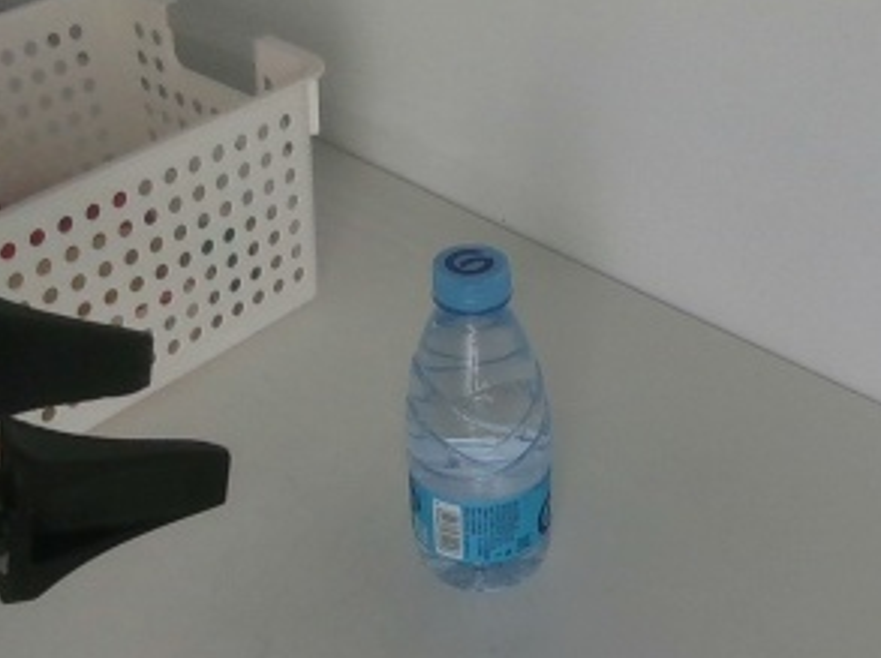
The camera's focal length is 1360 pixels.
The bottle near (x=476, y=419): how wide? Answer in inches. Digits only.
2.5
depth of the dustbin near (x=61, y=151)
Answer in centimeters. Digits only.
82.8
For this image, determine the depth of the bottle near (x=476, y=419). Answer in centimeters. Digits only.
57.1
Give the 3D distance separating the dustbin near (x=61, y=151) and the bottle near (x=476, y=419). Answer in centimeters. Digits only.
41.4
